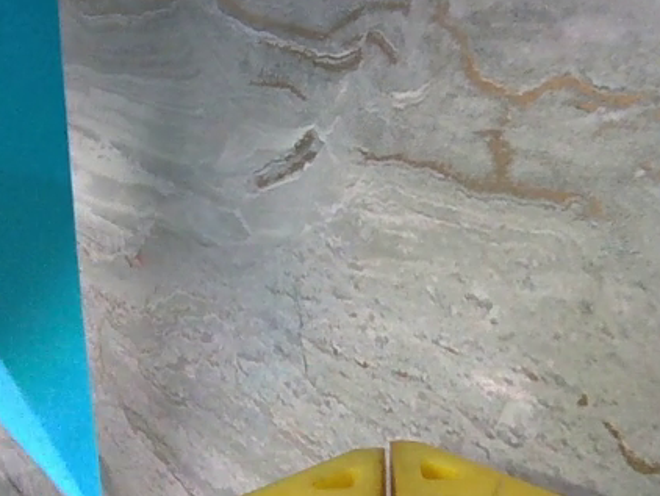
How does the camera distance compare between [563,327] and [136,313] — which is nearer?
[563,327]

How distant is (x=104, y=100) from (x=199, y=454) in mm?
111

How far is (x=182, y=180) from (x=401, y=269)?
0.076 meters

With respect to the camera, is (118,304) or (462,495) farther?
(118,304)

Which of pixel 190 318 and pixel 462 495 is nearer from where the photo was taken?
pixel 462 495

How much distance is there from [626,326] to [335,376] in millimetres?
67

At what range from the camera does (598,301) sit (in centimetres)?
8.9

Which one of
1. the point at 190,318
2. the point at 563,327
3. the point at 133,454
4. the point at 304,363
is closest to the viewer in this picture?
the point at 563,327

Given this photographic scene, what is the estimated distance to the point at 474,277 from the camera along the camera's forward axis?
105 mm

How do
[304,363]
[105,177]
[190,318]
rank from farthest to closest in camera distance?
1. [105,177]
2. [190,318]
3. [304,363]

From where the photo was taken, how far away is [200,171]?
16.0cm

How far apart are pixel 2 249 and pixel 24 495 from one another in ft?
0.879

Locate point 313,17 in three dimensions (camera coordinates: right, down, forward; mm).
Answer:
(-3, -46, 121)

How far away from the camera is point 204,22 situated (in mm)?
147

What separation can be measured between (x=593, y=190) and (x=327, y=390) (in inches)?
3.04

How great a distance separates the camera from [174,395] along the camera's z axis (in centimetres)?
19.3

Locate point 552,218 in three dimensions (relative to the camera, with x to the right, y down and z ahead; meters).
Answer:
(0.035, -0.005, 0.092)

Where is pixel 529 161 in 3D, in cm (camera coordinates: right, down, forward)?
(3.1, -1.3, 9.3)

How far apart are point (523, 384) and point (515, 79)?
0.050 m

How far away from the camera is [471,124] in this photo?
3.93 inches

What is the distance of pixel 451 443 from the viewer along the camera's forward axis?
11.6 cm

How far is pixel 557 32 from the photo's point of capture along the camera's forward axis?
0.086 meters

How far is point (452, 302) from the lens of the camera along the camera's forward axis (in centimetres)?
10.9
